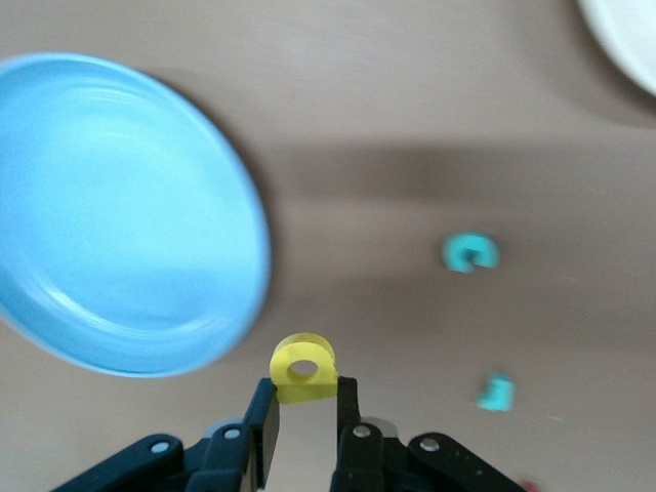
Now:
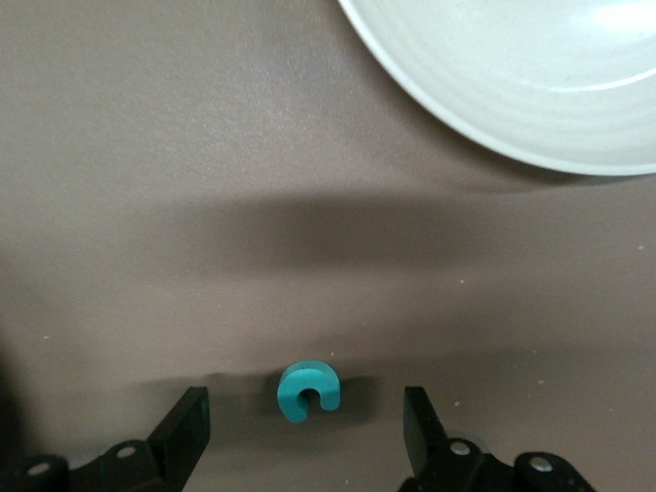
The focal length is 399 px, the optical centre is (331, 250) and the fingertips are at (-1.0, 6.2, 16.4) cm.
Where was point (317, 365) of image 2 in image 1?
[479, 235]
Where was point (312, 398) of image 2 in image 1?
[475, 256]
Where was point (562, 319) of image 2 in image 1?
out of view
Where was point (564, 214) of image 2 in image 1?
out of view
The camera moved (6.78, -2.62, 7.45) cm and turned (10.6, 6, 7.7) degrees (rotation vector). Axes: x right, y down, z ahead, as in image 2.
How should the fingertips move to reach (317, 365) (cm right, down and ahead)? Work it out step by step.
Same point in image 1: (479, 235)
Lens distortion: small
Without the rotation = (479, 235) rotated by (-10.6, -6, -7.7) degrees = (435, 292)
Shift in x = 435 - 317 = 118 px
Pixels from centre = 435 - 331 = 104 px
Depth = (focal length × move right - pixels from centre × move ahead) / shift = (399 × 6.78 - 104 × 7.45) / 118 = (2705.22 - 774.8) / 118 = 1930.42 / 118 = 16.4 cm
Right of the camera = (x - centre x) × depth / focal length = (317 - 331) × 16.4 / 399 = -0.6 cm
Down from the camera = (y - centre y) × depth / focal length = (365 - 250) × 16.4 / 399 = 4.7 cm
Offset = (right, down, depth) - fingertips = (-0.6, 4.7, 16.4) - (-1.0, 6.2, 16.4) = (0.4, -1.5, 0.0) cm
Would closing now pinch that exact spot? maybe
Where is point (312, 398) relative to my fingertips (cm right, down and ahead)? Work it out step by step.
Same point in image 1: (475, 256)
Lens distortion: small
Without the rotation = (475, 256) rotated by (-10.6, -6, -7.7) degrees = (436, 313)
Shift in x = 436 - 312 = 124 px
Pixels from centre = 436 - 331 = 105 px
Depth = (focal length × move right - pixels from centre × move ahead) / shift = (399 × 6.78 - 105 × 7.45) / 124 = (2705.22 - 782.25) / 124 = 1922.97 / 124 = 15.5 cm
Right of the camera = (x - centre x) × depth / focal length = (312 - 331) × 15.5 / 399 = -0.7 cm
Down from the camera = (y - centre y) × depth / focal length = (398 - 250) × 15.5 / 399 = 5.7 cm
Offset = (right, down, depth) - fingertips = (-0.7, 5.7, 15.5) - (-1.0, 6.2, 16.4) = (0.3, -0.5, -0.9) cm
Would closing now pinch that exact spot? yes
